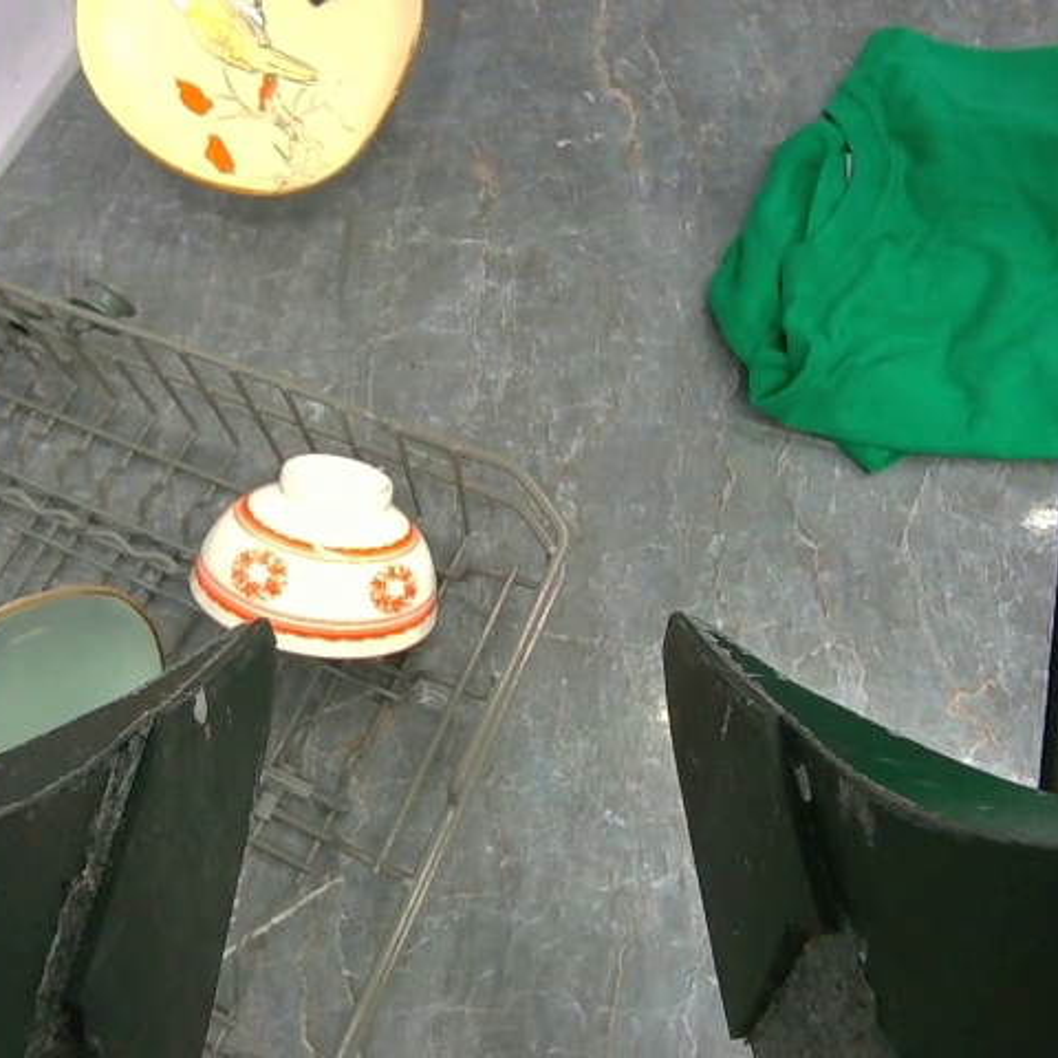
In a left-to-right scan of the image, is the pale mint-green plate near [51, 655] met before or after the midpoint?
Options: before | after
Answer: before
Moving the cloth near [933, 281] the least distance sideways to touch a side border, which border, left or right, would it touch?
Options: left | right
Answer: right
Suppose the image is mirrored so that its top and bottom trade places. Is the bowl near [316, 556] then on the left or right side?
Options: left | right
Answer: left
